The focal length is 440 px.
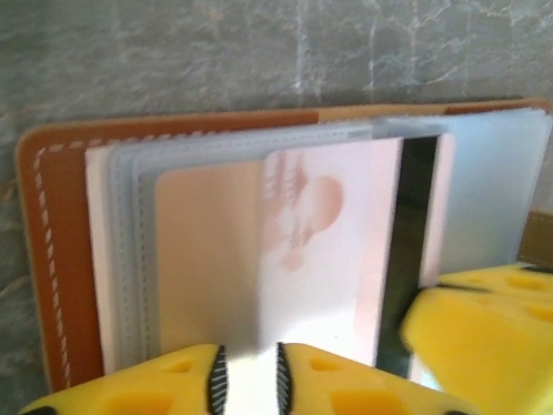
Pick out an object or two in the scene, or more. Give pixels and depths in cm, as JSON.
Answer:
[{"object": "open holder", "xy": [49, 244], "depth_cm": 7.0}, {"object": "worktop", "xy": [227, 23], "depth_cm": 7.8}, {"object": "card", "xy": [270, 255], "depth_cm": 9.1}]

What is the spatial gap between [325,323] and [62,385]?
0.193ft

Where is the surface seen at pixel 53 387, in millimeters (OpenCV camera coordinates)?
(-42, 34, 79)

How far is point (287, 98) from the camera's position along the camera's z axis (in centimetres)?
9.2

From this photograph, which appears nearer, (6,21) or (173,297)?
(6,21)

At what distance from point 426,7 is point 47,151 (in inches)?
3.65

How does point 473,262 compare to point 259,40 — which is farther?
point 473,262

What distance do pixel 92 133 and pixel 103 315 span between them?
3.3 cm

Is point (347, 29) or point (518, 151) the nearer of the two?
point (347, 29)

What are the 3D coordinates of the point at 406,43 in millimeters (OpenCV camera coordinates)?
(32, -40, 108)

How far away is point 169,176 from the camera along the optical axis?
0.245 ft

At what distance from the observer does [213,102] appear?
0.082 meters

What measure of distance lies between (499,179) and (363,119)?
0.065 meters

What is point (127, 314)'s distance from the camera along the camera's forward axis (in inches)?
3.10

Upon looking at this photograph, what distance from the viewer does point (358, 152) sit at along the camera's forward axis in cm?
9.6

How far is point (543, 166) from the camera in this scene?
0.176 meters

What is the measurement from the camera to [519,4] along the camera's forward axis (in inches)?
5.11

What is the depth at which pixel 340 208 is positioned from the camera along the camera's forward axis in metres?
0.097
